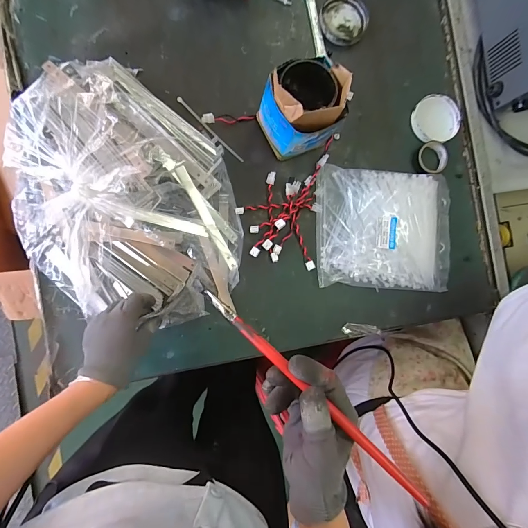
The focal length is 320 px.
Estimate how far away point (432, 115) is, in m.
0.58
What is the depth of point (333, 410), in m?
0.27
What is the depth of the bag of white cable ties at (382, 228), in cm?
55.6
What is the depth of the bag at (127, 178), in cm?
46.8
